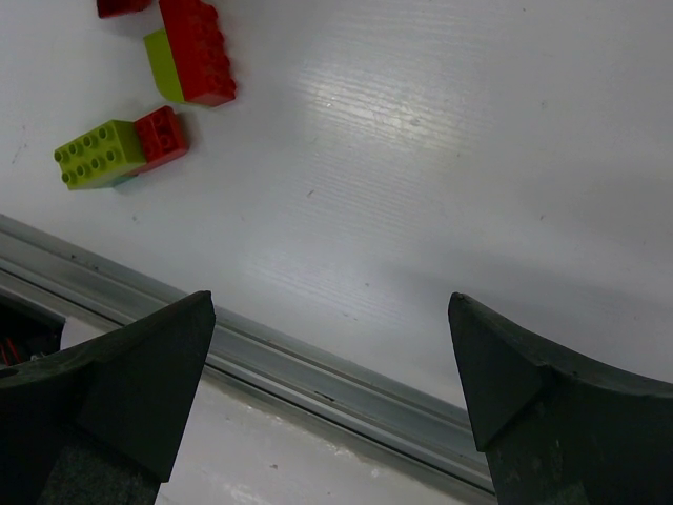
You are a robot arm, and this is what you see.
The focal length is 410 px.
L/R offset from the fingertips to the green lego located at (106, 153) (meters; positive means left) = 0.160
end effector advance needed to reach the green lego located at (106, 153) (meters) = 0.150
sideways move to the red studded plastic brick located at (190, 20) (meters; count left as positive) = 0.092
